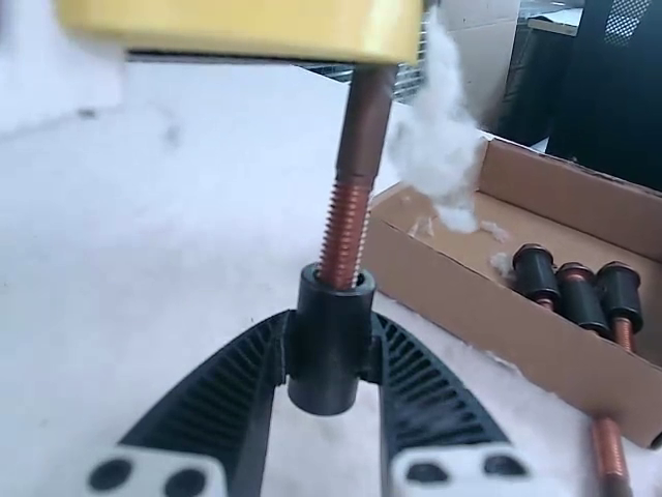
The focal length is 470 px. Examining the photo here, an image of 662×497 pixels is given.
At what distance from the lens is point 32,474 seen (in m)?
0.151

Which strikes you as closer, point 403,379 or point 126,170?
point 403,379

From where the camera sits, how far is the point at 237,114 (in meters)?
0.427

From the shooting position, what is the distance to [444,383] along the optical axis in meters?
0.100

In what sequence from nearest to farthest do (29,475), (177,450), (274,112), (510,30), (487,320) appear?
(177,450) < (29,475) < (487,320) < (274,112) < (510,30)

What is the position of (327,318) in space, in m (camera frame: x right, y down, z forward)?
(-0.003, 0.017, 0.115)

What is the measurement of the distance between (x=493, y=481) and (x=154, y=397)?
14.6 centimetres

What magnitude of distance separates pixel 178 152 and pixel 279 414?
240mm

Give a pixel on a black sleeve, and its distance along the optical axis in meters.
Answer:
[331,347], 0.117 meters

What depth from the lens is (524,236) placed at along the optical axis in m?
0.301

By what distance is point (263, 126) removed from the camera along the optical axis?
411mm

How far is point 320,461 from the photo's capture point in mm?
166

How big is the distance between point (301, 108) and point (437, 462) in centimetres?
42.7

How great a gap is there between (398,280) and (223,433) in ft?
0.527

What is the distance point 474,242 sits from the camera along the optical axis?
0.287m

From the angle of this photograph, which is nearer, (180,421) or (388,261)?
(180,421)

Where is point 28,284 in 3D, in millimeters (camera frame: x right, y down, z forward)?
(-148, 17, 222)

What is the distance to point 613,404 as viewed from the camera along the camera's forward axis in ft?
0.607
